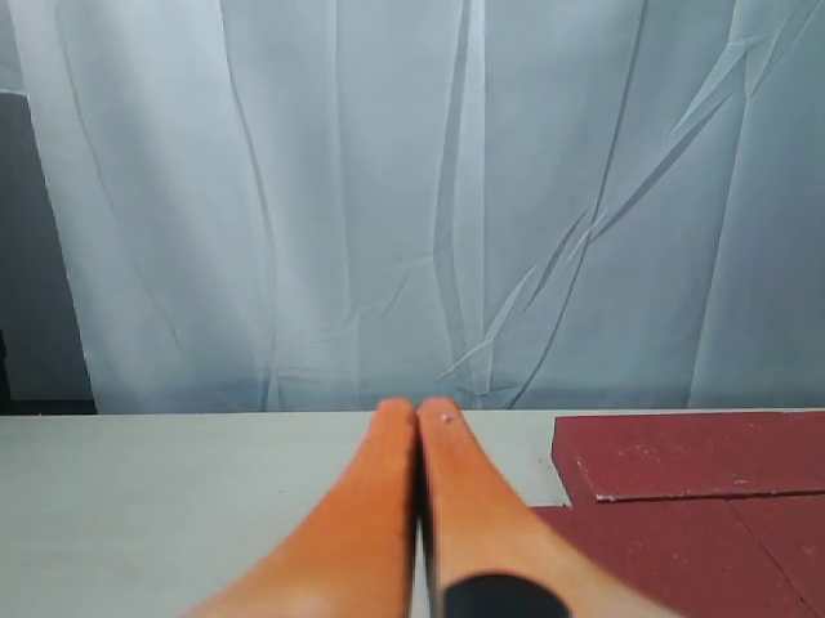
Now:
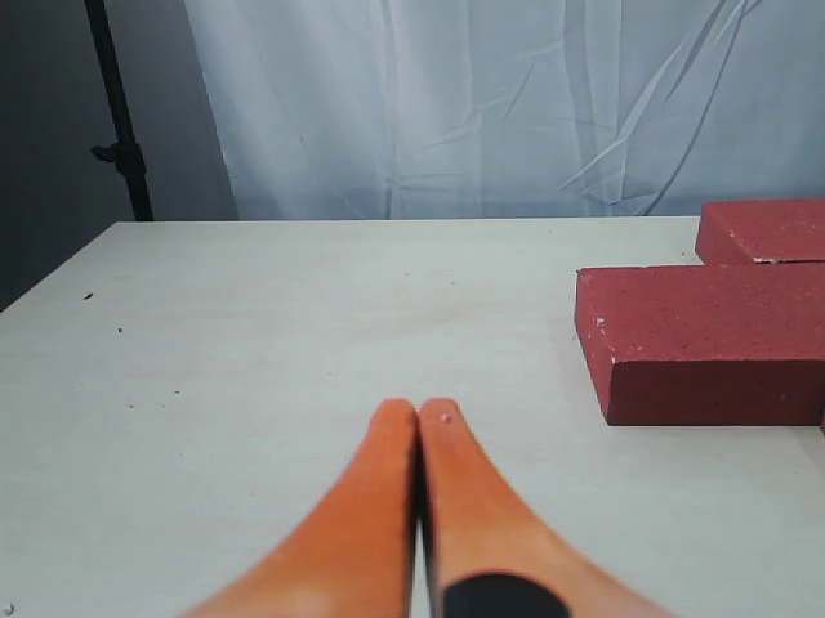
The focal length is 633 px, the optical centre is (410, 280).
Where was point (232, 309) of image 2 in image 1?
[87, 556]
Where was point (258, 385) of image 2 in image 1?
out of view
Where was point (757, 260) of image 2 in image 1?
[599, 498]
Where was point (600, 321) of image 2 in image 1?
hidden
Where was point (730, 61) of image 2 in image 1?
[577, 280]
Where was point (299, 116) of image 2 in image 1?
[175, 312]
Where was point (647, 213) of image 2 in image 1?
[513, 404]
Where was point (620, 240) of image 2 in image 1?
[488, 444]
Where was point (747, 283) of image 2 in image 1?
[593, 533]
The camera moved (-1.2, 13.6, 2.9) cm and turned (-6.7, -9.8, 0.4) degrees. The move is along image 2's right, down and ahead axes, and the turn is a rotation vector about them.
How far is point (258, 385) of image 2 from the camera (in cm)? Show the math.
Same point in image 1: out of view, so can't triangulate
Depth ≈ 45.3 cm
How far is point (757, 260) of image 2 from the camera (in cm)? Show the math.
Same point in image 1: (599, 498)
Lens distortion: small
Corrected for the turn = (599, 498) rotated by (6.7, 9.8, -0.4) degrees = (717, 428)
Parallax in y = 428 - 260 = 168 px
Pixels from centre = 428 - 280 = 148 px
Depth = (focal length * move down - pixels from centre * move ahead) / parallax = (633 * 13.6 - 148 * 2.9) / 168 = (8608.8 - 429.2) / 168 = 8179.6 / 168 = 48.7 cm
